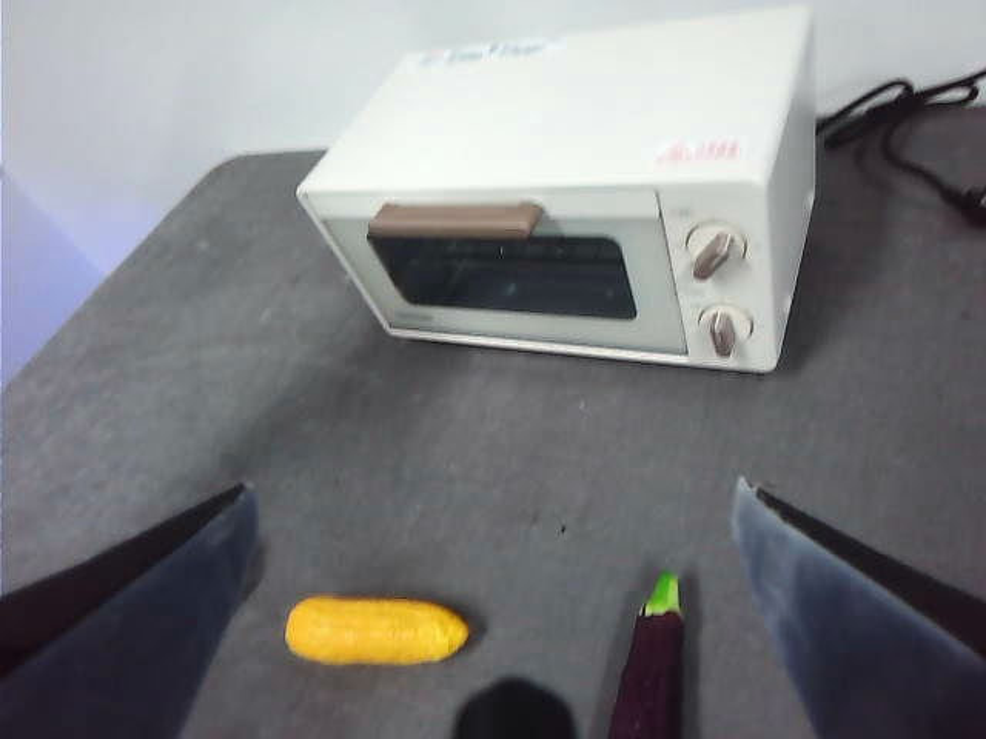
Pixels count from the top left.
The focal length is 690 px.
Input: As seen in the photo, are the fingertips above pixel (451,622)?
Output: yes
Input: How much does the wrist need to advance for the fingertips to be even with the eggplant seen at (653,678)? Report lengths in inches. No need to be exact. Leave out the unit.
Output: 8
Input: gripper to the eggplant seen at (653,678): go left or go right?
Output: right
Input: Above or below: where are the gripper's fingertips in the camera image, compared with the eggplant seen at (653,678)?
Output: above
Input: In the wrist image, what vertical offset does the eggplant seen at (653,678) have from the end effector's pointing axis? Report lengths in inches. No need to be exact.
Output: down: 10
